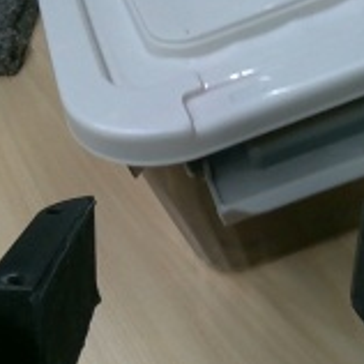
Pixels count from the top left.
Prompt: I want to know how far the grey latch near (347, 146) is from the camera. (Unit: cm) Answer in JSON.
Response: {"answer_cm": 17.0}

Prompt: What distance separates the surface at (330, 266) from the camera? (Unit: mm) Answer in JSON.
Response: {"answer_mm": 252}

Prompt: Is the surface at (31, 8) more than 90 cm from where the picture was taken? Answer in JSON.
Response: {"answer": false}

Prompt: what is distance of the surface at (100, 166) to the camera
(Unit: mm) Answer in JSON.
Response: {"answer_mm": 336}

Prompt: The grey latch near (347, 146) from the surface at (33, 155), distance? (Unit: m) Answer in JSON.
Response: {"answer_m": 0.249}

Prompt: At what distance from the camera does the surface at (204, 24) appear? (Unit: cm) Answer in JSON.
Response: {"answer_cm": 17.4}

